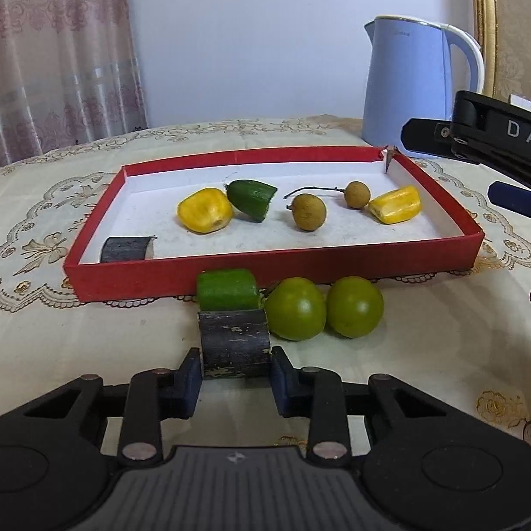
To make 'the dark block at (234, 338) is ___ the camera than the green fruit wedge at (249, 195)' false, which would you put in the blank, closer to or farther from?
farther from

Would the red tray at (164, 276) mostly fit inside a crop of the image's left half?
yes

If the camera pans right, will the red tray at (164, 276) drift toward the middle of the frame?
no

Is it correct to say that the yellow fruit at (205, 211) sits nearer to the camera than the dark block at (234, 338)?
no

